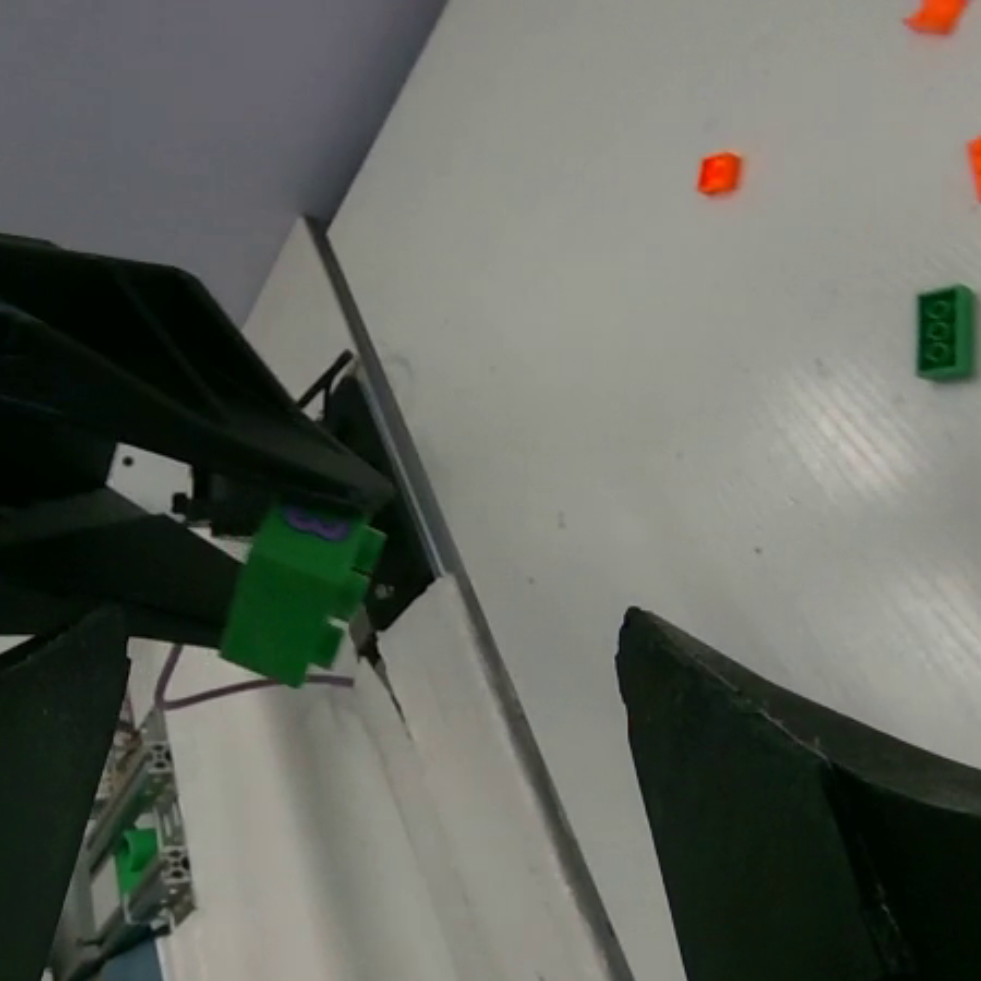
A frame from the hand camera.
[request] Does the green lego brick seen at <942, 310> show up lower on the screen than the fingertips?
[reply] No.
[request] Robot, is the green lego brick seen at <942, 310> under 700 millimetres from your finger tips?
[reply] Yes.
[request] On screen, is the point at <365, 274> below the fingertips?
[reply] No.
